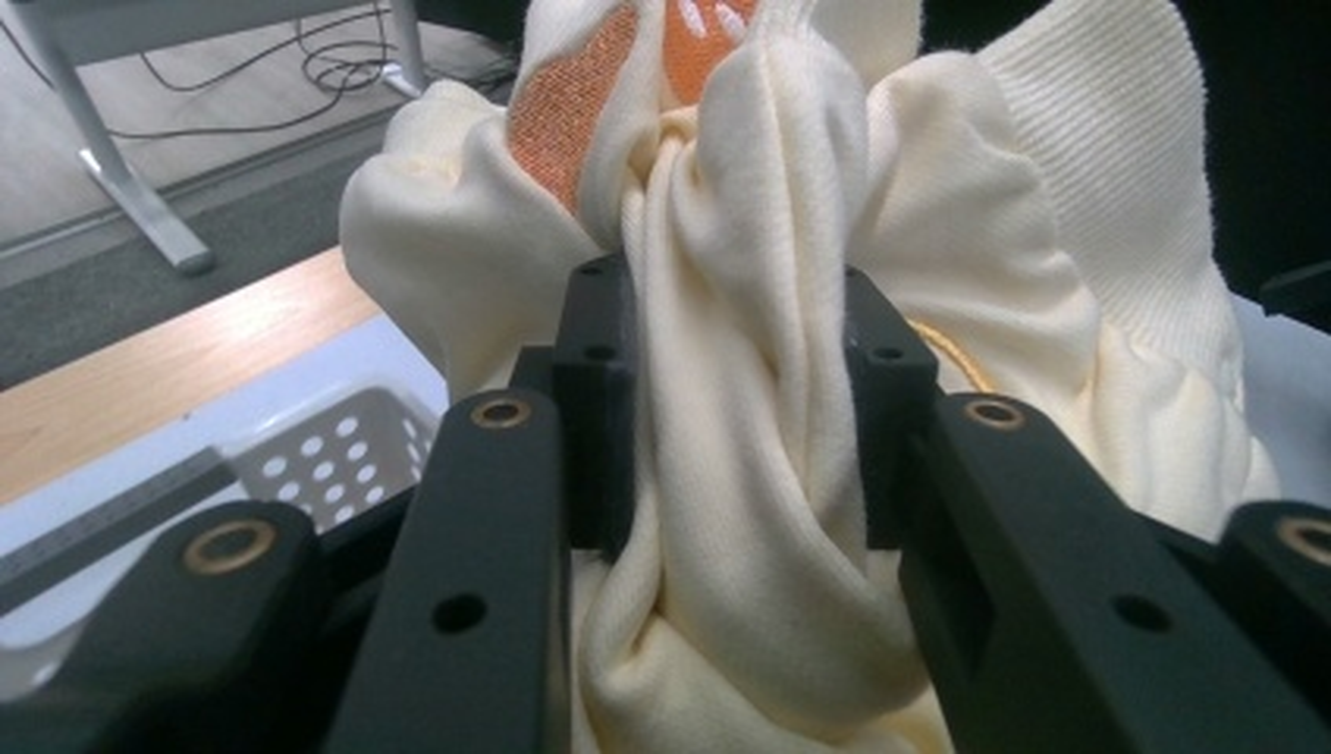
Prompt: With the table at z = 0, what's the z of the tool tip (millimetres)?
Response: 220 mm.

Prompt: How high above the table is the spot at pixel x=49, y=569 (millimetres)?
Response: 85 mm.

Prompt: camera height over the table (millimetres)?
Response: 291 mm.

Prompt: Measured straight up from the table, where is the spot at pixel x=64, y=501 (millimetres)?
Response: 0 mm.

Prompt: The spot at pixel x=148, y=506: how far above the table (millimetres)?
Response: 91 mm.

